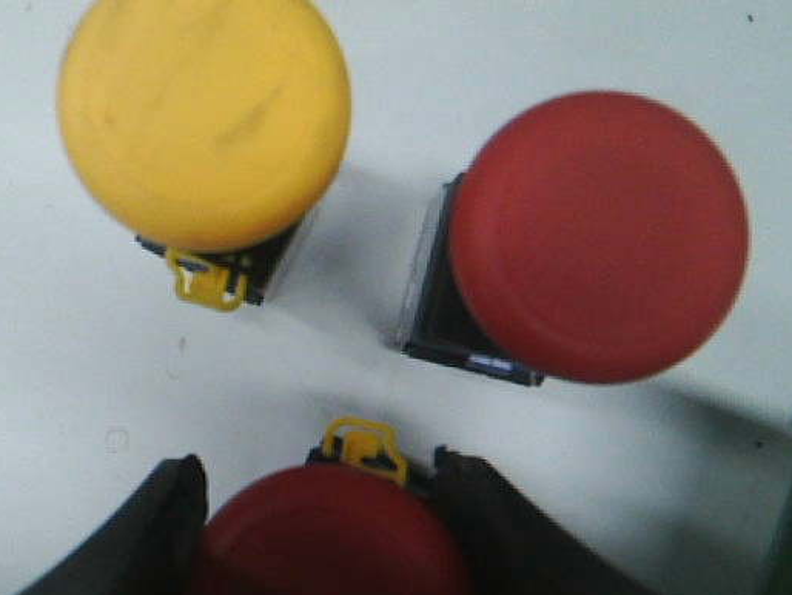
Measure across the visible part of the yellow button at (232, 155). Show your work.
Physical size ≈ 3.6 cm
Edge pixels: (68, 155), (344, 155)
Apparent size = 344 - 68 = 276 px
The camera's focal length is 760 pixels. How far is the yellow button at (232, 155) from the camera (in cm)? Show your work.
Depth = focal length · physical size / apparent size = 760 · 3.6 / 276 = 9.9 cm
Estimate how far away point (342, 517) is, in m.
0.094
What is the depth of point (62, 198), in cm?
17.3
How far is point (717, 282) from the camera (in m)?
0.098
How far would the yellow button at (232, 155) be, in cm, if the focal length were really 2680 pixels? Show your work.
Depth = focal length · physical size / apparent size = 2680 · 3.6 / 276 = 35.0 cm
